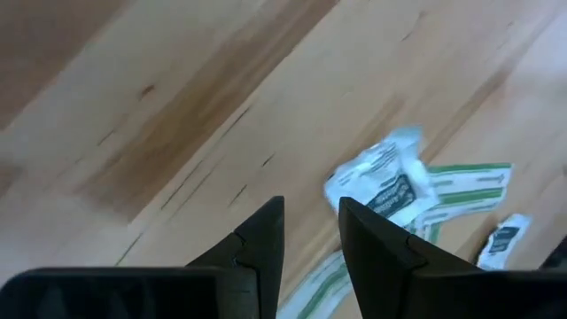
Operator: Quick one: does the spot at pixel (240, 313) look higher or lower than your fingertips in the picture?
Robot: lower
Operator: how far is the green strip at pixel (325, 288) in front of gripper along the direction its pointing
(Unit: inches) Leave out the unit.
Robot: 1
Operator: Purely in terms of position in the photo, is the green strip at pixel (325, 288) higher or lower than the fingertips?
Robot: lower
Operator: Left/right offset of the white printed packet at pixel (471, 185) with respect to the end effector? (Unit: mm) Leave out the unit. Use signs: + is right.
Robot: 106
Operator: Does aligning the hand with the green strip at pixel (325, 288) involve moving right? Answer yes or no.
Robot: yes
